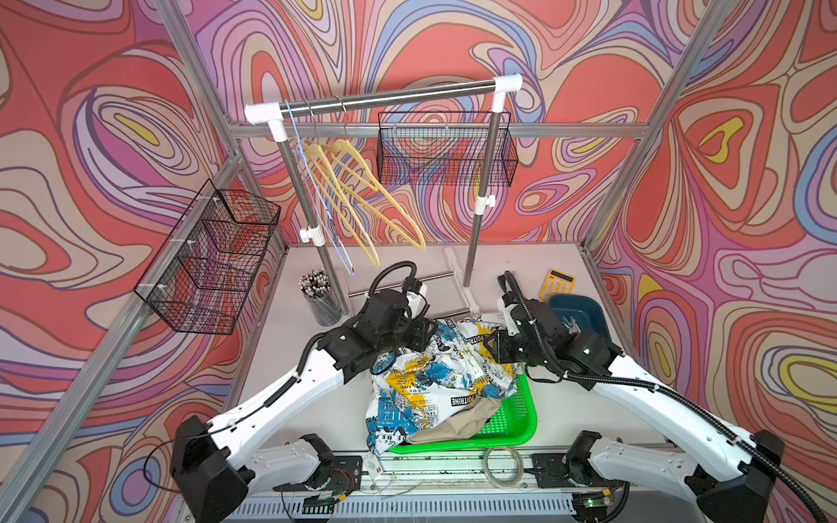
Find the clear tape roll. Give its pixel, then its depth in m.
(488, 474), 0.732 m
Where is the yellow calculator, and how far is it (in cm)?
(556, 282), 109.1 cm
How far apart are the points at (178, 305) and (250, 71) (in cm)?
60.2
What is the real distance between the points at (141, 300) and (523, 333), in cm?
71.1
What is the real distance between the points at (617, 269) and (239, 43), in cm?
125.9
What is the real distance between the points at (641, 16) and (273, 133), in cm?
86.0
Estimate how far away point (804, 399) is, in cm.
55.5
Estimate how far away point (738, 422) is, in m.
0.68
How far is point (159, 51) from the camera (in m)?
0.69
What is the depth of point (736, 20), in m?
0.68
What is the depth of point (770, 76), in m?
0.61
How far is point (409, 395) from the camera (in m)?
0.74
